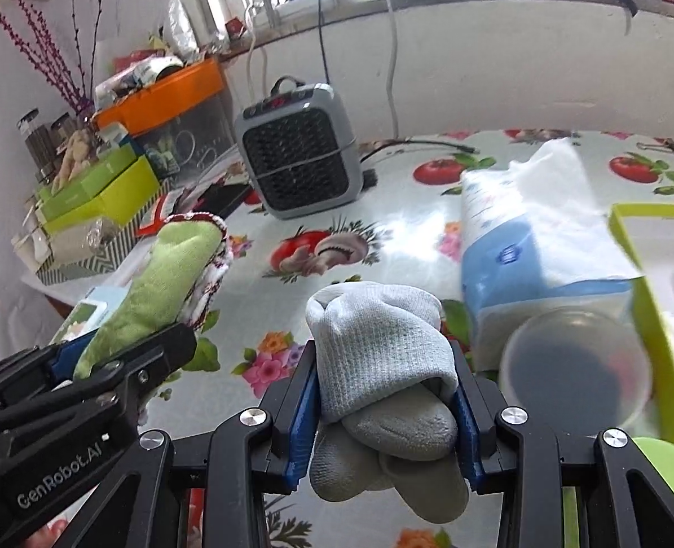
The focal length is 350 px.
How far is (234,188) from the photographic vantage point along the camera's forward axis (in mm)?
495

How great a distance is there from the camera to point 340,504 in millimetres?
157

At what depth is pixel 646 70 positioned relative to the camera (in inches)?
12.44

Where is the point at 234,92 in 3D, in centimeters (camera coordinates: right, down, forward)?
(-23.1, -38.5, 65.6)

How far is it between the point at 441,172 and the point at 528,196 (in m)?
0.200

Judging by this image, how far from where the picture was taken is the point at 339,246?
1.060 feet

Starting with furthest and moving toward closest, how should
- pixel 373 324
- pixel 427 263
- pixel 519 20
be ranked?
pixel 519 20 > pixel 427 263 > pixel 373 324

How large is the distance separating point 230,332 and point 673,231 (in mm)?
393

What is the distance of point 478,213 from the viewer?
7.80 inches

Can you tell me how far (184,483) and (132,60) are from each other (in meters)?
0.787

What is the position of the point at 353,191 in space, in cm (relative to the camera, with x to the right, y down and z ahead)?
(1.7, -8.7, 36.2)

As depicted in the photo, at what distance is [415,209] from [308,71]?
419 mm

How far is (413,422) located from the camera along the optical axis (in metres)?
0.081

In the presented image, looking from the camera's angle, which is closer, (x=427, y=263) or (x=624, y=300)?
(x=624, y=300)

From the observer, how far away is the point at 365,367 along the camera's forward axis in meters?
0.091

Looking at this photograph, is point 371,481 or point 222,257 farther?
point 222,257

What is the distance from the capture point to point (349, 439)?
0.295 ft

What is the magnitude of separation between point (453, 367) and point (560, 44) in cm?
56.9

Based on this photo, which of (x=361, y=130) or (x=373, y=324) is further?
(x=361, y=130)

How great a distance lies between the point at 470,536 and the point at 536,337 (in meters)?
0.104

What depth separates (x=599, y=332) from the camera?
0.395 ft

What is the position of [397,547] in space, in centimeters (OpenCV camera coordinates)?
(2.5, 13.6, 13.1)

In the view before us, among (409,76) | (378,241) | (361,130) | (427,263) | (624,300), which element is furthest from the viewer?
(361,130)
